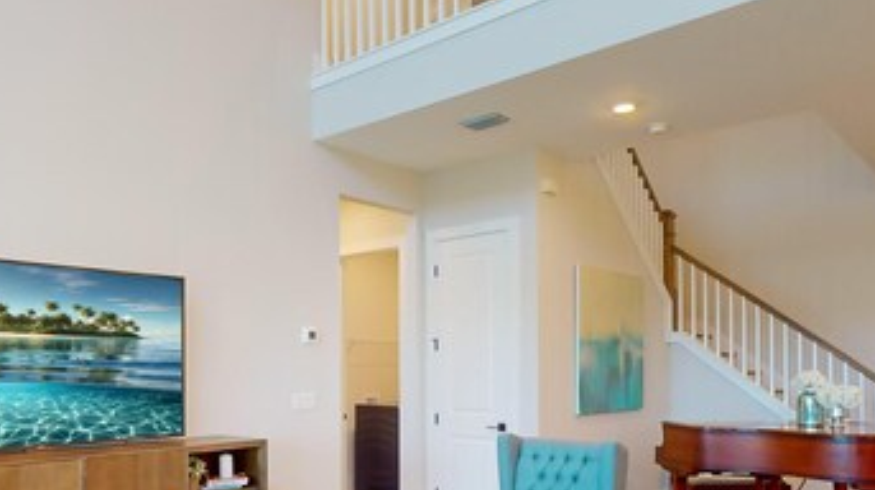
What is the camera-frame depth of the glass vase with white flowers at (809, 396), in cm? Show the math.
Opposite edges: (810, 370), (813, 430)
Real size across the view: about 39.1 cm
Size in pixels = sqrt((813 - 810)^2 + (430 - 370)^2) = 60 px
Focal length: about 780 px
Depth = focal length * real size / size in pixels = 780 * 39.1 / 60 = 508.3 cm
